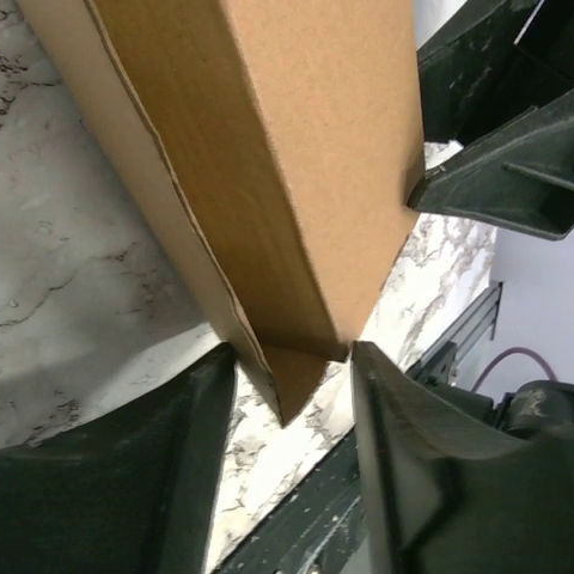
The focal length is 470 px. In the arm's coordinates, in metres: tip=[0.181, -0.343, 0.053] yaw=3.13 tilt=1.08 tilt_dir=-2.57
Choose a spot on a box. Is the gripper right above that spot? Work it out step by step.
Box: at (256, 124)
Where the gripper would land: (292, 351)
Error right in the image ≈ -0.032 m
Error up in the image ≈ 0.069 m
Image right, in the arm's axes = (cos(yaw), sin(yaw)) = (cos(3.13), sin(3.13)) = (-1.000, 0.012)
Image up, in the arm's axes = (-sin(yaw), cos(yaw)) = (-0.012, -1.000)
Move = error right · image right + error up · image up = -0.032 · (-1.000, 0.012) + 0.069 · (-0.012, -1.000) = (0.031, -0.069) m
New position = tip + move = (0.181, -0.343) + (0.031, -0.069) = (0.212, -0.412) m
Length of the move = √(0.031² + (-0.069)²) = 0.076 m
Lined up (within 0.02 m)? 0.076 ≥ 0.02, so no
